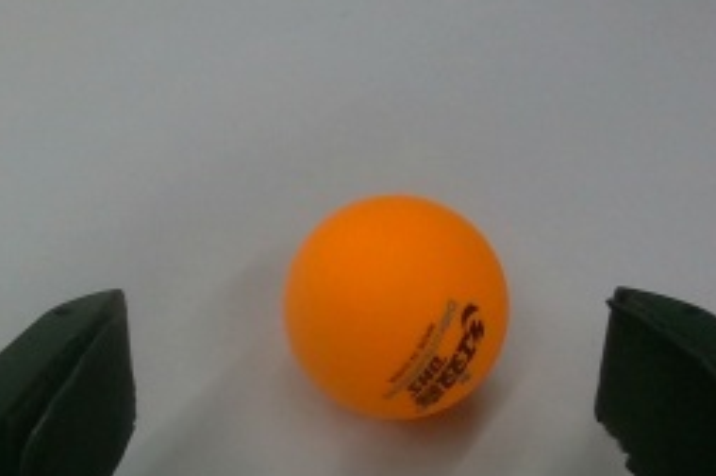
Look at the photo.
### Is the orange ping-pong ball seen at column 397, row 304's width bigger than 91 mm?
No

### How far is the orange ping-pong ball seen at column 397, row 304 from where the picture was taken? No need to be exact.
94 mm

